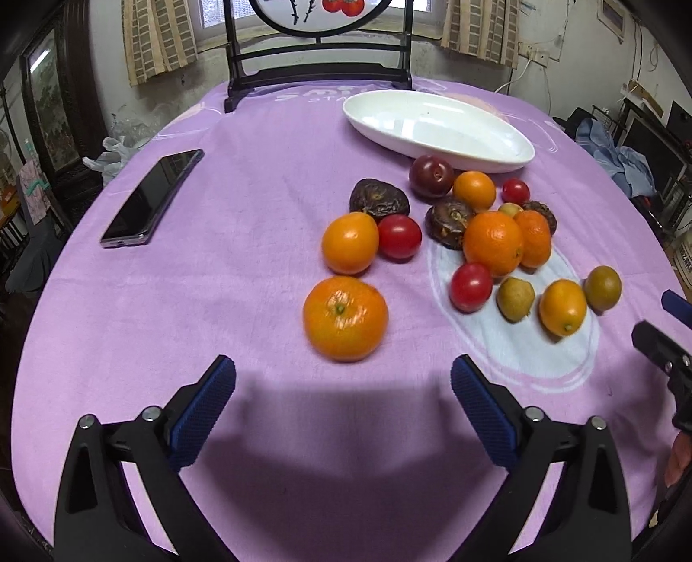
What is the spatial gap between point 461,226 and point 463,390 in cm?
12.2

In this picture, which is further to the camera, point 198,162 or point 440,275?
point 198,162

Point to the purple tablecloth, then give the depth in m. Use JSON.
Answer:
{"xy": [259, 281], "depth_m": 0.167}

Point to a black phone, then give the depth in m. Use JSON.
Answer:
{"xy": [151, 199], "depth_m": 0.218}

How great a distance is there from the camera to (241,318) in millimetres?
152

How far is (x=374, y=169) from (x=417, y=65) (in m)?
1.034

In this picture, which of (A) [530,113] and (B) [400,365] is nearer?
(B) [400,365]

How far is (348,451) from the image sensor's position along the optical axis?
110 mm

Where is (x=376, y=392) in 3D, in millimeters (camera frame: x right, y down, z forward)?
(18, 55, 127)

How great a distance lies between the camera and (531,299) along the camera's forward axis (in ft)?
0.450

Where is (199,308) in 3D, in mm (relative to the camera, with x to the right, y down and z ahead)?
(-93, 15, 155)

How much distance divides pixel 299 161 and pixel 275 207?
0.249 ft

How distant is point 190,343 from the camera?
14.1cm

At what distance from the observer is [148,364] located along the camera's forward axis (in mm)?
131

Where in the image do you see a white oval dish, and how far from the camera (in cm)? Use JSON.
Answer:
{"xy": [437, 128], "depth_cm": 31.0}

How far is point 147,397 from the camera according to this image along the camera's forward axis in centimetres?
11.8

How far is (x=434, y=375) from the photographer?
0.131 m

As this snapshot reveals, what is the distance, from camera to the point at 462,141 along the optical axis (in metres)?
0.289

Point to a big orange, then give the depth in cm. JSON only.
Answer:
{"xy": [344, 317], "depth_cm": 12.0}

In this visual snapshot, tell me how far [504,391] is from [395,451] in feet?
0.208

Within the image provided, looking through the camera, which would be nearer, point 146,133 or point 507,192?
point 507,192
